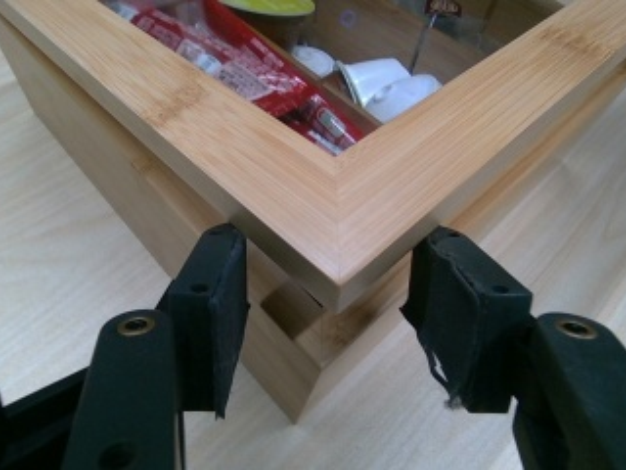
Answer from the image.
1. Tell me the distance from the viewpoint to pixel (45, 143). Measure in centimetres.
approx. 23.0 cm
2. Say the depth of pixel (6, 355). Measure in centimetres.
approx. 16.7 cm
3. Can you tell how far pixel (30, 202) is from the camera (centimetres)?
approx. 20.8 cm
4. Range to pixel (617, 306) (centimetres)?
approx. 21.4 cm
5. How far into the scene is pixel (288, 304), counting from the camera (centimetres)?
approx. 9.7 cm
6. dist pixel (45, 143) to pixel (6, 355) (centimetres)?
approx. 12.1 cm
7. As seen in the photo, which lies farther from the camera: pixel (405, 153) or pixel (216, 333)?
pixel (405, 153)
